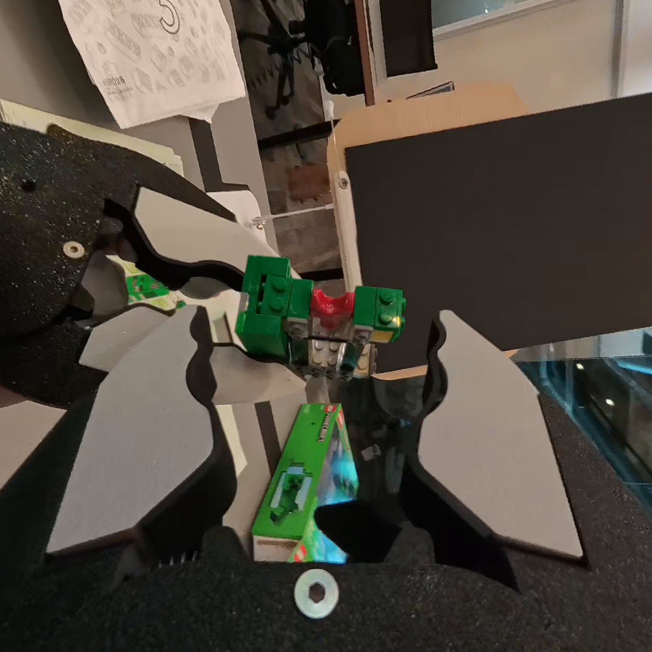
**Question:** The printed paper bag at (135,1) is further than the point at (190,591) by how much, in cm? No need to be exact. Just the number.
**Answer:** 26

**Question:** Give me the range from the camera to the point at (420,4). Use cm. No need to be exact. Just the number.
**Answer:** 226

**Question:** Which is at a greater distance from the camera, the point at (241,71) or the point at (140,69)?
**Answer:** point at (241,71)

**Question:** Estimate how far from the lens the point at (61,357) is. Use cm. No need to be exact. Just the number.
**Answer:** 12

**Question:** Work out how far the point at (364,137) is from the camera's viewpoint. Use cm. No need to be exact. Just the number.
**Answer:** 44

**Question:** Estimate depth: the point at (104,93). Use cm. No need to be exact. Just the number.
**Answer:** 29

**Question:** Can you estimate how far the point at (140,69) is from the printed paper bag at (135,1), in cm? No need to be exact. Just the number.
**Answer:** 5

